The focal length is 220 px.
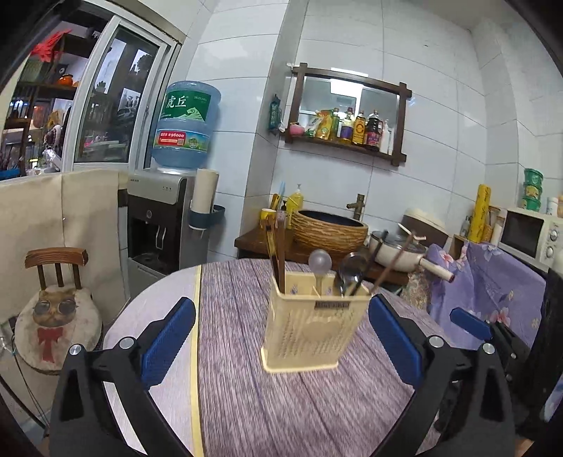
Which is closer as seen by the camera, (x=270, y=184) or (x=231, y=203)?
(x=231, y=203)

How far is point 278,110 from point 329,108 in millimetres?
384

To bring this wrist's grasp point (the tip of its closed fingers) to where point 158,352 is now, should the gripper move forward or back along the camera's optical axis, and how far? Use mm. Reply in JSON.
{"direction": "back", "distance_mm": 62}

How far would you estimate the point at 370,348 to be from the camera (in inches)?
14.77

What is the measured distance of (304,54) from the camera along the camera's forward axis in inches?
41.87

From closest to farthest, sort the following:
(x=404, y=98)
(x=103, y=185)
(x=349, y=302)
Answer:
1. (x=349, y=302)
2. (x=103, y=185)
3. (x=404, y=98)

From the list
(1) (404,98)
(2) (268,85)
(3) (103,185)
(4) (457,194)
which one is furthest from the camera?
(4) (457,194)

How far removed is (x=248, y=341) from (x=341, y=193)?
107.0 centimetres

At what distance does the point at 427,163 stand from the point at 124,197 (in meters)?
1.666

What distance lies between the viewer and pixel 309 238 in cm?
92.5

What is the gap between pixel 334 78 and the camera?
3.485ft

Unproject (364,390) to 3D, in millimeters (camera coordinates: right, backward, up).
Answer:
(135, -266, -252)

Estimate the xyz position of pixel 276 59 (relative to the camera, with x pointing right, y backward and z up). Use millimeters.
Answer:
(-30, -815, 889)

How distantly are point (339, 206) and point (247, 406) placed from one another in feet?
3.856

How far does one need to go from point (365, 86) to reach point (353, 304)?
53.30 inches

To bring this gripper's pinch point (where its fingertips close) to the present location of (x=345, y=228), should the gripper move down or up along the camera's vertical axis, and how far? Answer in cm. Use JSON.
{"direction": "up", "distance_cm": 6.7}

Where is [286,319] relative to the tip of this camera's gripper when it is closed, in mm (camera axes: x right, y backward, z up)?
(5, -129, -71)

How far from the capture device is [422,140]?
104.4cm

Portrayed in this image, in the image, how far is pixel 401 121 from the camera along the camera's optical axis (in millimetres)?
1022

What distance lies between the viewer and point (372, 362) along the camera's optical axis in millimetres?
334

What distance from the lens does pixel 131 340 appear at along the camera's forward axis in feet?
0.210

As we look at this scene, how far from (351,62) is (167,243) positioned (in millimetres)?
1496

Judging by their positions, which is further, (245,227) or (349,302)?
(245,227)

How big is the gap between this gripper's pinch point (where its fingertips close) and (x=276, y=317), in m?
0.151

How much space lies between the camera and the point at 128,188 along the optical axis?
2.438ft

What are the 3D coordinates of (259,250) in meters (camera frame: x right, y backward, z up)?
(-0.098, -0.918, -0.060)

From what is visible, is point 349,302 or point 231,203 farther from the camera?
point 231,203
